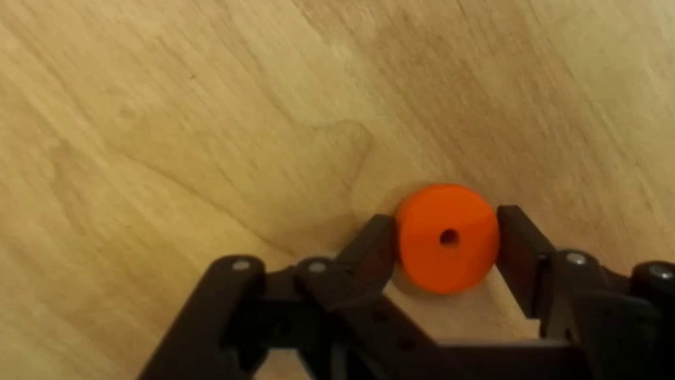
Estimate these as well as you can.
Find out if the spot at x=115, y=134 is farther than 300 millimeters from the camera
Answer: No.
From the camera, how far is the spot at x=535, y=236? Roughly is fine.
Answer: 139 millimeters or so.
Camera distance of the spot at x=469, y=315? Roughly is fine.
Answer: Somewhere near 178 millimeters.
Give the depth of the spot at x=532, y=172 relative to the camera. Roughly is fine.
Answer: It's about 179 millimeters away.
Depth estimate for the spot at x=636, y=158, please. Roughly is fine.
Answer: Roughly 193 millimeters from the viewpoint.
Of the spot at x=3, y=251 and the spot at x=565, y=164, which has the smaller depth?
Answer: the spot at x=3, y=251
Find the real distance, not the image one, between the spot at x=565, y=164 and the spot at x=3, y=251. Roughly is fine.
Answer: I'd say 188 millimeters.
